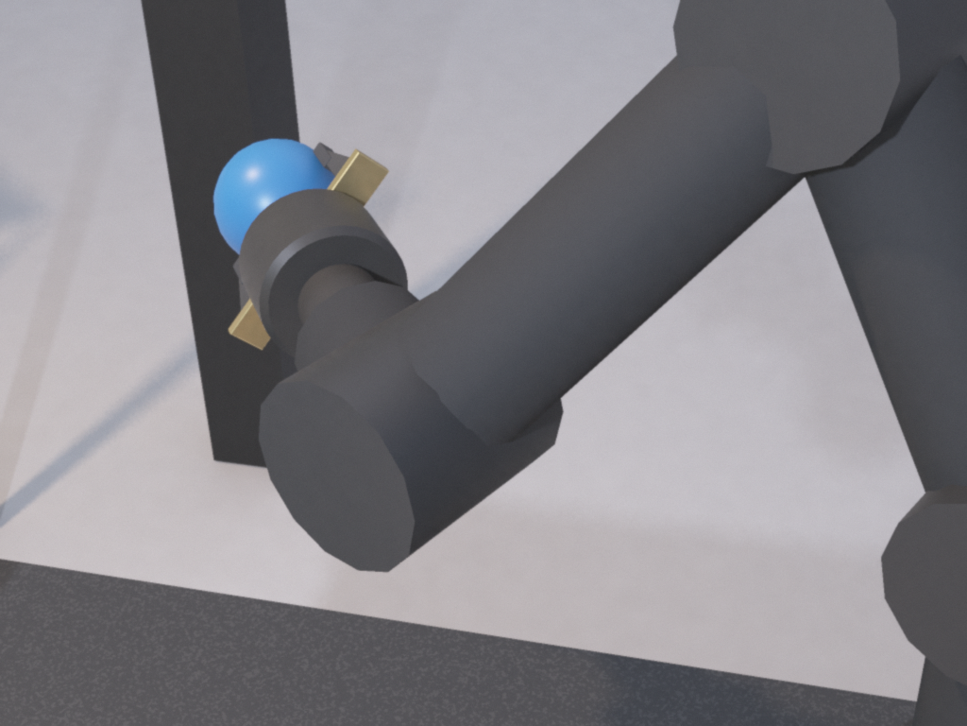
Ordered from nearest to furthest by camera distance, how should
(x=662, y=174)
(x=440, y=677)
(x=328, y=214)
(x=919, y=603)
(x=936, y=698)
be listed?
(x=662, y=174) → (x=919, y=603) → (x=936, y=698) → (x=328, y=214) → (x=440, y=677)

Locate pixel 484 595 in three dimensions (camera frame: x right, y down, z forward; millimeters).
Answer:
(2, 324, 1954)

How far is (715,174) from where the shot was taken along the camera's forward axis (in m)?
0.501

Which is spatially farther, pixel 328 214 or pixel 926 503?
pixel 328 214

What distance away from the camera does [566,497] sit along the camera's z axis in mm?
2137

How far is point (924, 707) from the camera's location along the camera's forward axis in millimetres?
594

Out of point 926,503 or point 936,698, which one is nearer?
point 926,503

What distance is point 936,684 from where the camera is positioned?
579 mm

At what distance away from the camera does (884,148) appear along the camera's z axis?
487 mm

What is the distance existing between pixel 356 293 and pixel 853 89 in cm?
24.3

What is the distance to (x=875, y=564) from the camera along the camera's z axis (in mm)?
1986

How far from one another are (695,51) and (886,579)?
21.7cm

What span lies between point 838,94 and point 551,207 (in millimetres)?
114

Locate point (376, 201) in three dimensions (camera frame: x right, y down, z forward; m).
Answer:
(-0.234, -0.351, 3.049)

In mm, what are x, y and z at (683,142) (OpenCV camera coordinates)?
(72, -79, 501)

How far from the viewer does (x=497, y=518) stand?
2.099 m

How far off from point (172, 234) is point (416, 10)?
152.2cm

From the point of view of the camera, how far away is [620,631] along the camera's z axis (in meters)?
1.884

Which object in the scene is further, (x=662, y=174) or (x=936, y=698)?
(x=936, y=698)

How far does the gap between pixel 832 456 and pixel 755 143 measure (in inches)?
70.40

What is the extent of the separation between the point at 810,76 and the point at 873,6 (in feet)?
0.111

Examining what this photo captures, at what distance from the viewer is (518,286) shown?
0.529 meters

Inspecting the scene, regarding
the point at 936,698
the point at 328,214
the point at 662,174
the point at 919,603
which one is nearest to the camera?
the point at 662,174
